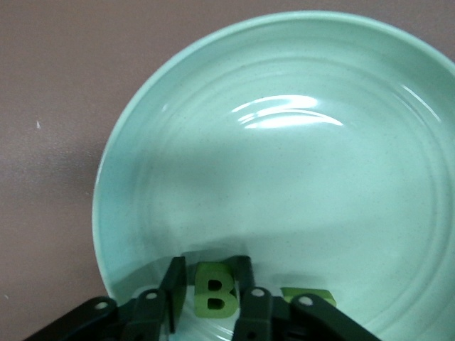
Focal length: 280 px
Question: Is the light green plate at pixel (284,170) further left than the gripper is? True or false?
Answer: False

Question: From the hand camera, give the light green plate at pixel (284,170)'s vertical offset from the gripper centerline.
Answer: 2.4in up

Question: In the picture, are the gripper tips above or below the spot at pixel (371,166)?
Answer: Below

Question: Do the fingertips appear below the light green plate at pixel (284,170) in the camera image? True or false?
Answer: True

